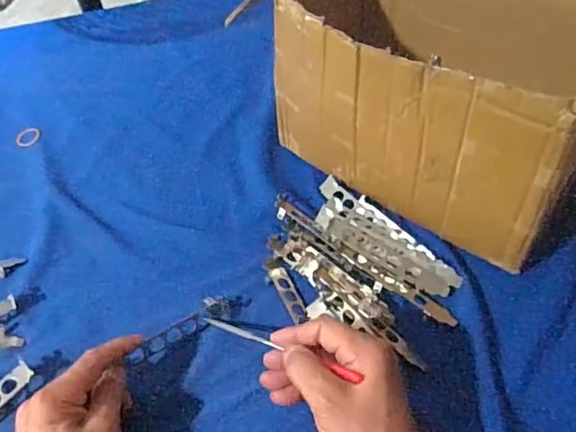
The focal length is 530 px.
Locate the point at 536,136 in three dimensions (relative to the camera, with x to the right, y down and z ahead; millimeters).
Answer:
(175, -57, 374)

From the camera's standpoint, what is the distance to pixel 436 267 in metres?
0.496

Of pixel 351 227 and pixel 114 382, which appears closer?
pixel 114 382

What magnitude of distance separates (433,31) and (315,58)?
20.7cm

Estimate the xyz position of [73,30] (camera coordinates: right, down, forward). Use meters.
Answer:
(-0.347, -0.301, 0.836)

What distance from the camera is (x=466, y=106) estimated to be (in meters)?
0.390

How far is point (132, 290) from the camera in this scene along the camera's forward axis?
20.44 inches

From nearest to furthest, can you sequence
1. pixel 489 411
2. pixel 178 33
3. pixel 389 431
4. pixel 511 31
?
pixel 389 431, pixel 489 411, pixel 511 31, pixel 178 33

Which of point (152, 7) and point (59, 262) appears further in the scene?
point (152, 7)

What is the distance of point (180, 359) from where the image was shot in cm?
45.2

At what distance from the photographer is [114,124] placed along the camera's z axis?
0.681 metres

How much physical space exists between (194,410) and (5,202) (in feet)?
1.137

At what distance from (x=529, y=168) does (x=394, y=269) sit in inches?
6.02

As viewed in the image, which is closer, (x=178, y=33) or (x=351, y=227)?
(x=351, y=227)

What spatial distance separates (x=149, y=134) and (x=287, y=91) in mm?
228

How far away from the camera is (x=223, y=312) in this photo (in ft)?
1.590

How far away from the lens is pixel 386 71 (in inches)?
16.08

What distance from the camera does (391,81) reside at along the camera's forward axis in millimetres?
411

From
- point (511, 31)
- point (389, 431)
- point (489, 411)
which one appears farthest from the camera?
point (511, 31)

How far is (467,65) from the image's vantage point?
0.587 meters

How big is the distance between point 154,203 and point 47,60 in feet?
1.191

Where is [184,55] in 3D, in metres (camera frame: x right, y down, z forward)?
(-0.154, -0.237, 0.770)

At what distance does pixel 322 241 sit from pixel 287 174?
9.9cm
